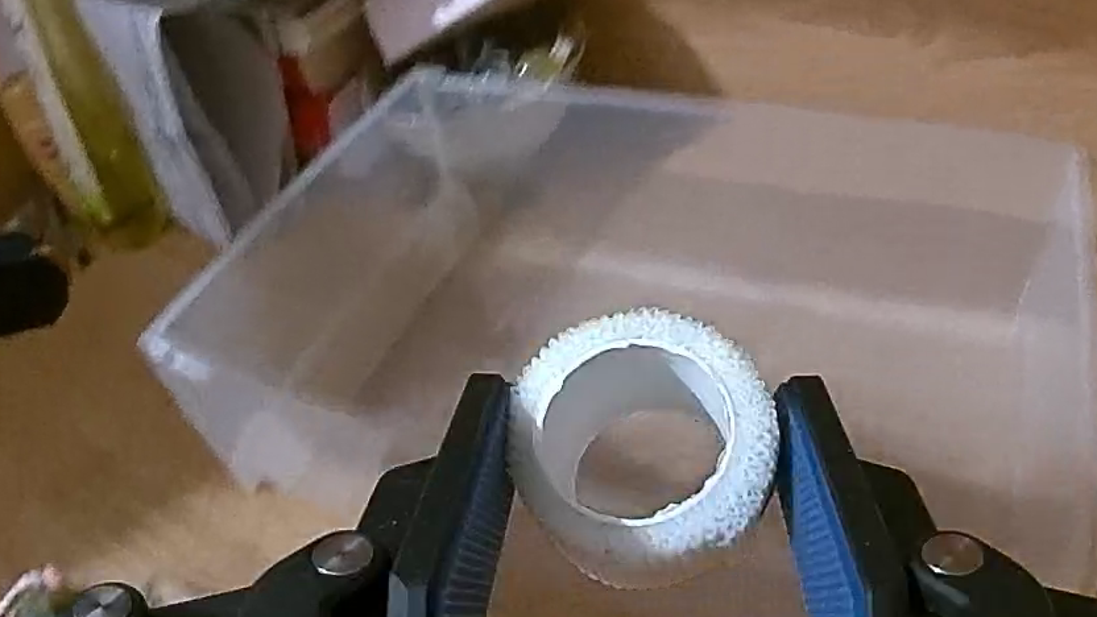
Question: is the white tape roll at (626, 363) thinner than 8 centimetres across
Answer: Yes

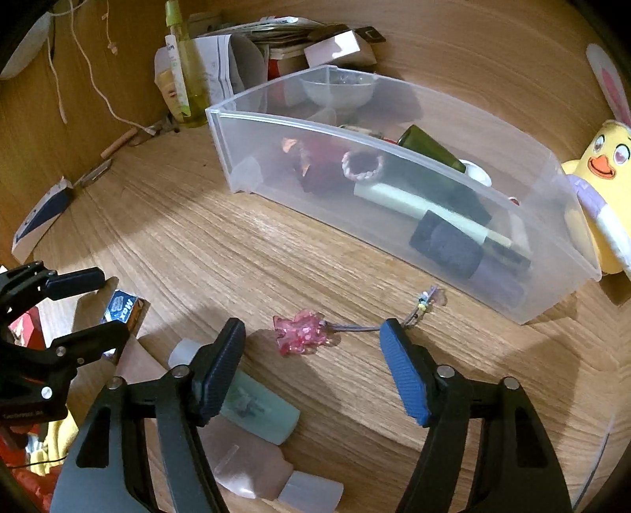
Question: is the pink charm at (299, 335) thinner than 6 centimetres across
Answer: Yes

